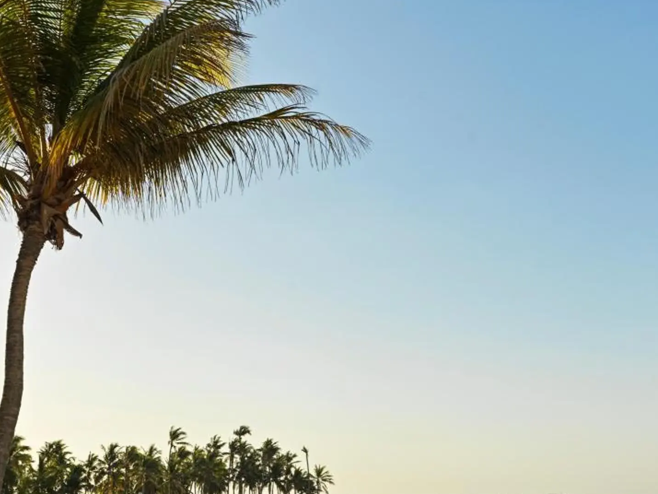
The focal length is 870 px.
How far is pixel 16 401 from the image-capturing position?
22.7 feet

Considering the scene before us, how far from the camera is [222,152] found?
789cm

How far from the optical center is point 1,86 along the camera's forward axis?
743cm

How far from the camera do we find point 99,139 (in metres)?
7.07

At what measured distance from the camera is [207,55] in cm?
742

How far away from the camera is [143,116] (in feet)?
24.4

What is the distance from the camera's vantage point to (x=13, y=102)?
287 inches

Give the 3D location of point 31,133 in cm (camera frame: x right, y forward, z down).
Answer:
(-260, 748, -99)

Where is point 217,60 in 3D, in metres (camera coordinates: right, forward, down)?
(-0.97, 7.54, -1.60)

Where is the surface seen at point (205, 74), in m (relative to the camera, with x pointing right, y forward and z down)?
(-1.10, 7.67, -1.51)

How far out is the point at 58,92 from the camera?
7394 mm

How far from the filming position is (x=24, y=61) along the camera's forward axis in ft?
24.1
